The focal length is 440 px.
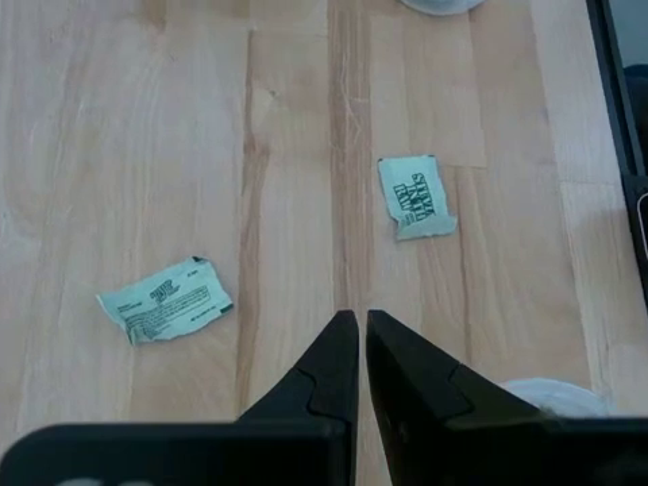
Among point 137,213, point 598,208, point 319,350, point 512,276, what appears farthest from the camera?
point 598,208

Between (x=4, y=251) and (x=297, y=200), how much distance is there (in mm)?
140

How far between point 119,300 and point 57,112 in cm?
10.4

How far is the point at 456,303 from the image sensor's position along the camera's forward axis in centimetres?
23.0

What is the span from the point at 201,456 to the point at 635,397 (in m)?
0.274

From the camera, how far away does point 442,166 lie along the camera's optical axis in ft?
0.822

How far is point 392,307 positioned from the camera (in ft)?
0.733

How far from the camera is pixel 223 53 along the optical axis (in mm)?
246

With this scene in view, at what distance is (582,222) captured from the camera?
10.12 inches

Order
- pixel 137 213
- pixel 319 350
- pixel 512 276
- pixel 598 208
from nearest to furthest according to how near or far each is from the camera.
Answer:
pixel 319 350, pixel 137 213, pixel 512 276, pixel 598 208

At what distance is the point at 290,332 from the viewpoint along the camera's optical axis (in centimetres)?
21.1

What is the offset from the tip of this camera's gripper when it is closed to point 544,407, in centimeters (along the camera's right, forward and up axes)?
(7.9, 6.4, -4.5)

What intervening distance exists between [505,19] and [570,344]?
0.209 meters

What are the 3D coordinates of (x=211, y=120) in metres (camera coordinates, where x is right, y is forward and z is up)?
(-0.060, 0.234, 0.065)

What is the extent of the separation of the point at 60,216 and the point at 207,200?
0.228 ft

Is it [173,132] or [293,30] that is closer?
[173,132]

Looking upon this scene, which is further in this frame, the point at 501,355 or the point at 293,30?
the point at 293,30

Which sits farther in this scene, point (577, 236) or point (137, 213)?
point (577, 236)

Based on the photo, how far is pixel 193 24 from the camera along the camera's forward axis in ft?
0.812

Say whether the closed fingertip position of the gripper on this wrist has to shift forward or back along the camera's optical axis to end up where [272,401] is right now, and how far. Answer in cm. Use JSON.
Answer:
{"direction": "back", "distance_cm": 4.7}

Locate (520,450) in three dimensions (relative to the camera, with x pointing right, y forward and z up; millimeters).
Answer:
(18, 41, -19)

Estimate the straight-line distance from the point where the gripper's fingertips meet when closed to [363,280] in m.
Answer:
0.116

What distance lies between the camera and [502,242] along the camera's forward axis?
244mm

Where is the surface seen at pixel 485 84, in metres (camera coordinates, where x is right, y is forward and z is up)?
(0.100, 0.271, 0.098)

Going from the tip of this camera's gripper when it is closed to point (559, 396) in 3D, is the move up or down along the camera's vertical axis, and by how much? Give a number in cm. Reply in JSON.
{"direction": "down", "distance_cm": 4.1}

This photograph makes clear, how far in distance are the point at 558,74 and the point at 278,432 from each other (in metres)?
0.319

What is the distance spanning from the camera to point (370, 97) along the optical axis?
0.254 meters
